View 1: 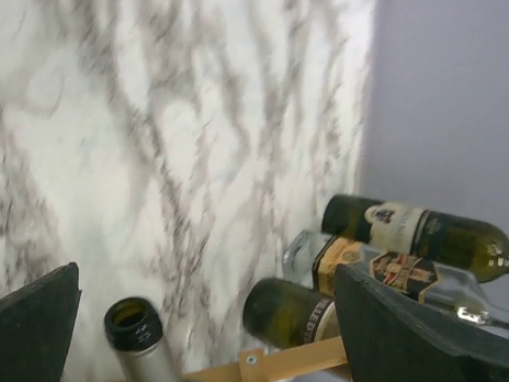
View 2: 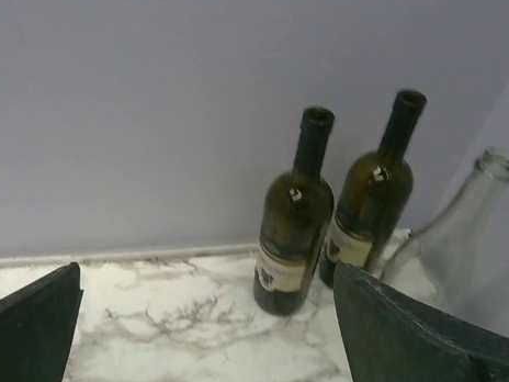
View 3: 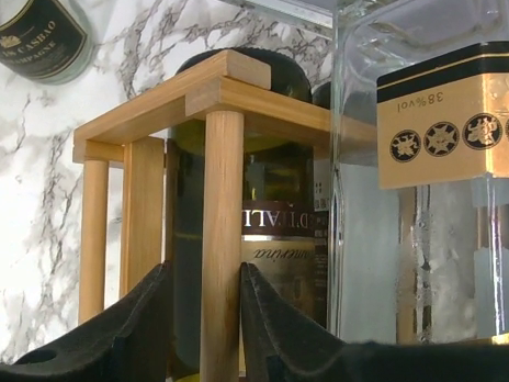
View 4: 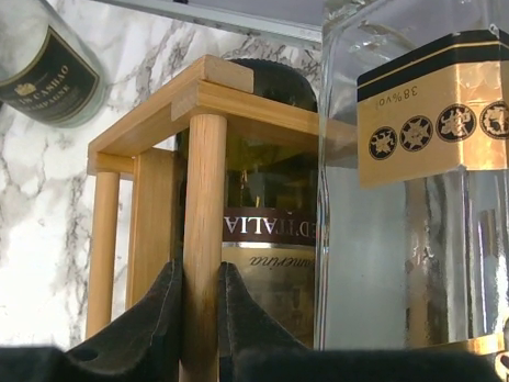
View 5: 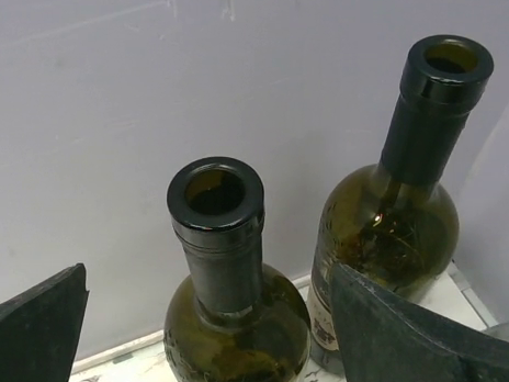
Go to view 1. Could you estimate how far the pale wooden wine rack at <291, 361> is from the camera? I'd say 32.5 centimeters.
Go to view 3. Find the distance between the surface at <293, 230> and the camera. About 19.2 centimeters.
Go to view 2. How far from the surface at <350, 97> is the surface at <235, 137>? 14.3 centimeters or so.
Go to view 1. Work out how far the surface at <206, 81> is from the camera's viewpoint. Around 34.2 centimeters.
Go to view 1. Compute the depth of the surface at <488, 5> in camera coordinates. 54.2 centimeters.
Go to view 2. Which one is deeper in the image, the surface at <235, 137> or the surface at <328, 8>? The more distant is the surface at <235, 137>.
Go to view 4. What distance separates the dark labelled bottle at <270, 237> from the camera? Looks like 17.1 centimeters.
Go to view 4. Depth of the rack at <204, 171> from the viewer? Approximately 13.8 centimeters.
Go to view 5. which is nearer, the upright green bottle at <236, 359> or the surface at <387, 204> The upright green bottle at <236, 359> is in front.
